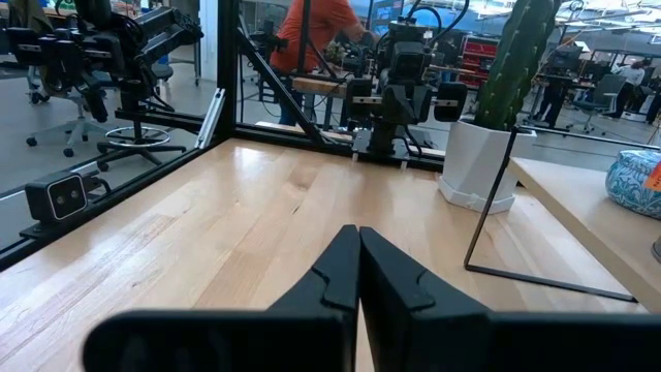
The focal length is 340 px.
Which is the far one, the point at (219,142) or the point at (570,151)? point at (570,151)
Which is at less depth: the point at (585,274) or the point at (643,48)? point at (585,274)
how far between the point at (219,142) and the point at (570,151)
Measure in centimeters. Just the number. 368.8
From where this photo was taken, how far away is the point at (300,119)? Measure in centimeters. Just the number. 74.6
Could you estimate how far the point at (253,218) is from the camera? Measure in centimeters. Just the number. 45.8
How much distance separates the camera from the point at (170,215)? Measure in centimeters. Just the number. 44.1
How far do you reckon the point at (585,274) is from the point at (253,218)? Measure in centimeters. Just the number. 44.6
